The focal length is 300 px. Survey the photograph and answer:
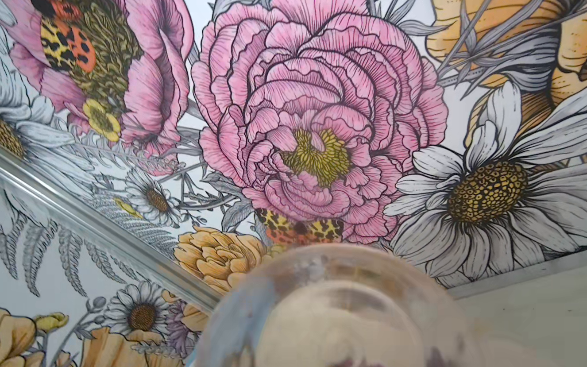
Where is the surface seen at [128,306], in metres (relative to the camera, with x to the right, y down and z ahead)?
(-0.331, 0.236, 0.645)

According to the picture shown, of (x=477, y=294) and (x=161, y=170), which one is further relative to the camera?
(x=161, y=170)

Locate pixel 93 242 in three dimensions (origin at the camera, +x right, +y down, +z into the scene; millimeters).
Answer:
(-401, 115, 659)

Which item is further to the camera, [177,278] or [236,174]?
[177,278]

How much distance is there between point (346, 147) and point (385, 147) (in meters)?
0.05

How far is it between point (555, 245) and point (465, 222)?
4.91 inches

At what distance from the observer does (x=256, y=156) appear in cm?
44.5

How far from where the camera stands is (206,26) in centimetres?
35.5

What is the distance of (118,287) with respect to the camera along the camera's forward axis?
65.0cm

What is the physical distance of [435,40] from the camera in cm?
28.3

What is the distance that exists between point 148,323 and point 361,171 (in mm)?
545

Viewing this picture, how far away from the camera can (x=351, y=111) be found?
356mm

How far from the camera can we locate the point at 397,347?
54mm

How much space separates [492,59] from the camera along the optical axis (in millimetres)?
274

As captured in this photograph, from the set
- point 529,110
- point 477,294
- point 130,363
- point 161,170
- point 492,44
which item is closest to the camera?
point 492,44

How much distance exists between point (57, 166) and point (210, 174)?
319mm

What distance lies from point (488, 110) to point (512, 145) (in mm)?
52

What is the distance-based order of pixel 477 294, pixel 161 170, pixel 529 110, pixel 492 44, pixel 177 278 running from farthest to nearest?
pixel 177 278 > pixel 161 170 > pixel 477 294 > pixel 529 110 > pixel 492 44

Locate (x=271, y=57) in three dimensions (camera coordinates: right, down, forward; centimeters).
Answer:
(-2.2, -13.2, 35.0)

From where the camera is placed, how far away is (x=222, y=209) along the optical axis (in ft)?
1.78

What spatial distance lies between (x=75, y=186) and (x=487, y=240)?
742 mm

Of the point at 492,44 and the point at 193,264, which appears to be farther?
the point at 193,264

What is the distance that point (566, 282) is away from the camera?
329 mm
